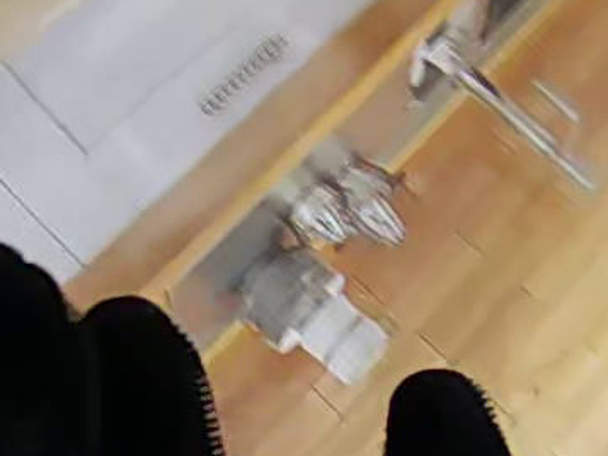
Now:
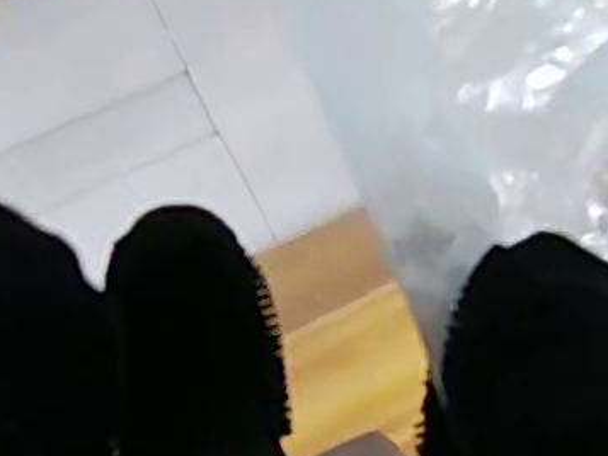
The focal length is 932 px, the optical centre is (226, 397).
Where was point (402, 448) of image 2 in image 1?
hidden
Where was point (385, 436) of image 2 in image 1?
hidden
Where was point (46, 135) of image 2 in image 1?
out of view
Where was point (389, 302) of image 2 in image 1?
hidden
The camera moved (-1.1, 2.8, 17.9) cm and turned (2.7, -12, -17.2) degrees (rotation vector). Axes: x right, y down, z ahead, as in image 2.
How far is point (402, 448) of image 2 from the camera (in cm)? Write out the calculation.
Match in image 1: hidden, so can't triangulate
Depth ≈ 35.7 cm
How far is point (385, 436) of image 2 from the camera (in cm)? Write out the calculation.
Match in image 1: hidden, so can't triangulate
Depth ≈ 35.7 cm
